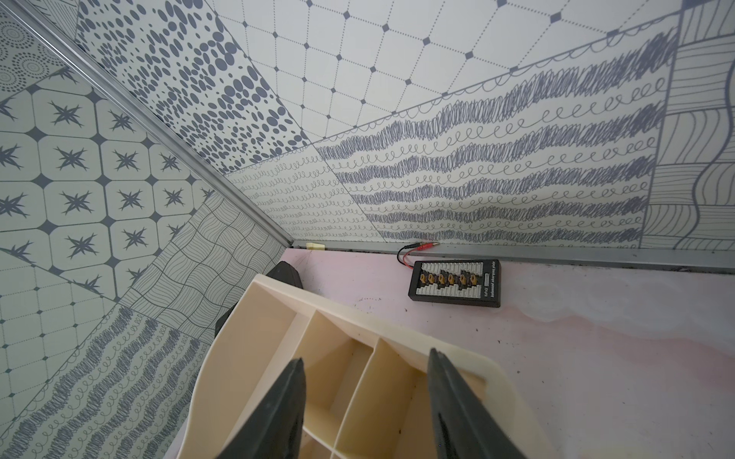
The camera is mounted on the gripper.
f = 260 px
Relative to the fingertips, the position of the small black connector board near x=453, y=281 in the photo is higher.
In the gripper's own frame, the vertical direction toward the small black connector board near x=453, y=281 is down.
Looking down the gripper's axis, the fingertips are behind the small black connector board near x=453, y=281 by 0.27 metres.
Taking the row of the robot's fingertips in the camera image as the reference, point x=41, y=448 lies below it.
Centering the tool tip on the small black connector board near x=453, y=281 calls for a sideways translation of 0.14 metres to the right.
